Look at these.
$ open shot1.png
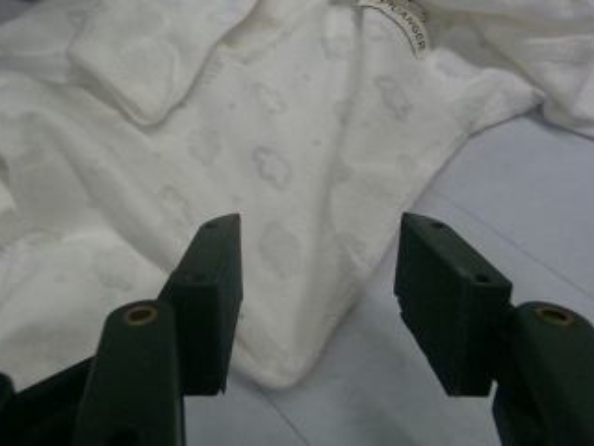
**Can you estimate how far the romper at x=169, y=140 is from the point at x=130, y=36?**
~4.9 cm

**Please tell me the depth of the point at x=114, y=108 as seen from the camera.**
~17.7 cm

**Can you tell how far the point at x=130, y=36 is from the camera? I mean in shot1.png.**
~17.2 cm

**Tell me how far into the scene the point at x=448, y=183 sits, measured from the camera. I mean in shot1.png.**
~15.4 cm

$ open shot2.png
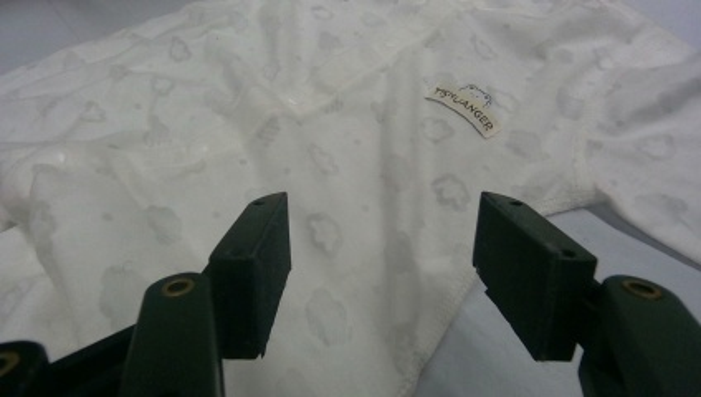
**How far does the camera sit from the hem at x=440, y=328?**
~12.7 cm

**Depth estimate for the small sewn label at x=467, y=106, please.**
~18.1 cm

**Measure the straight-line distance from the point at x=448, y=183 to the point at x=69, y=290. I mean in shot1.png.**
~13.6 cm

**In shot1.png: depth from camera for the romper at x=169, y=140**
~17.1 cm

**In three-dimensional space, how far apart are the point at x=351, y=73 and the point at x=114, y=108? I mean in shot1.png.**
~10.8 cm

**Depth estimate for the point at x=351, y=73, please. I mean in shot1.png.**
~18.4 cm

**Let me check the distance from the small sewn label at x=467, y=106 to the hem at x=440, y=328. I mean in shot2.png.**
~11.0 cm

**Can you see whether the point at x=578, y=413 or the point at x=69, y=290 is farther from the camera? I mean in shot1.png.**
the point at x=69, y=290

